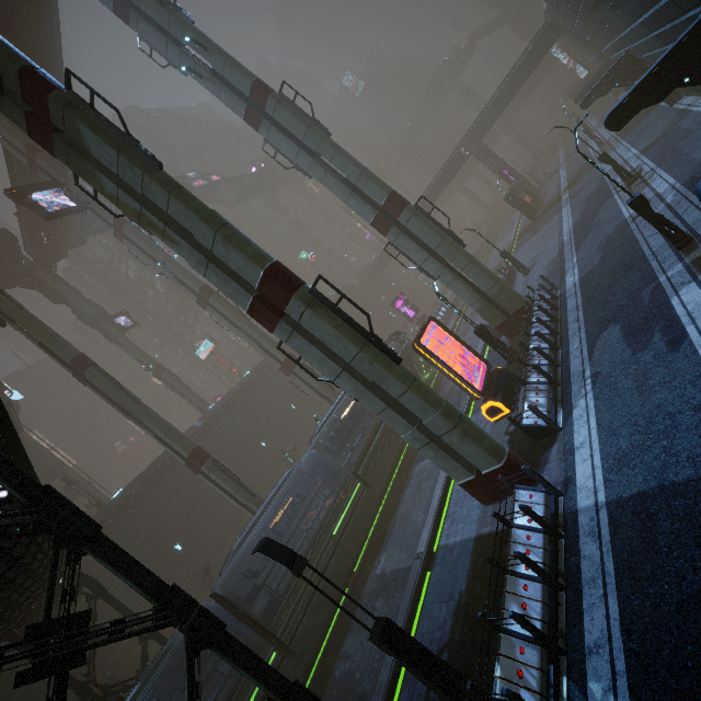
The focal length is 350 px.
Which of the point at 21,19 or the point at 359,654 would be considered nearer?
the point at 359,654

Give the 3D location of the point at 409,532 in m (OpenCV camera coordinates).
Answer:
(2.84, 8.85, 17.00)

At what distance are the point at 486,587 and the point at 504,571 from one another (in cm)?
175

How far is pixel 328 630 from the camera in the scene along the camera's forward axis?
1650 centimetres

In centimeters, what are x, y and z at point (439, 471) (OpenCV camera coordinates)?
(475, 644, 1866)

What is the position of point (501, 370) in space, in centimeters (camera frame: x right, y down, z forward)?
(683, 92, 1590)

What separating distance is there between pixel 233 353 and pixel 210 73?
51.0 m

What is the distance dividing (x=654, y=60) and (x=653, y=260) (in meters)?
17.3

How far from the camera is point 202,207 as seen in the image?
10.3 meters

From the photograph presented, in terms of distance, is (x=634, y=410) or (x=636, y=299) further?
(x=636, y=299)

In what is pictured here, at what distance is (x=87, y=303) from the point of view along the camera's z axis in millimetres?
39875

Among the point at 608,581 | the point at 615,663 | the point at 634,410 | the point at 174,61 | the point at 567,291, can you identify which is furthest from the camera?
the point at 174,61

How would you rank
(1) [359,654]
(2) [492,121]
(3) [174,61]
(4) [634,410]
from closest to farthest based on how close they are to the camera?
(4) [634,410] → (1) [359,654] → (3) [174,61] → (2) [492,121]

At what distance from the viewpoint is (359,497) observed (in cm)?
1956

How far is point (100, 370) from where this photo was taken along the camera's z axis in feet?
69.1

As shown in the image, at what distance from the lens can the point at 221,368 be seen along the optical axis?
6919 centimetres

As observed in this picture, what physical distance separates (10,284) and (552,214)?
185 ft

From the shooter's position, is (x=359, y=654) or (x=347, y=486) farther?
(x=347, y=486)

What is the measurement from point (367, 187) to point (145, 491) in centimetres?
3031

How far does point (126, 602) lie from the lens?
1014 inches

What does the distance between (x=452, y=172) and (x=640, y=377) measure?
148ft

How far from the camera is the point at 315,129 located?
18031 millimetres

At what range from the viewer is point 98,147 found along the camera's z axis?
33.8 feet
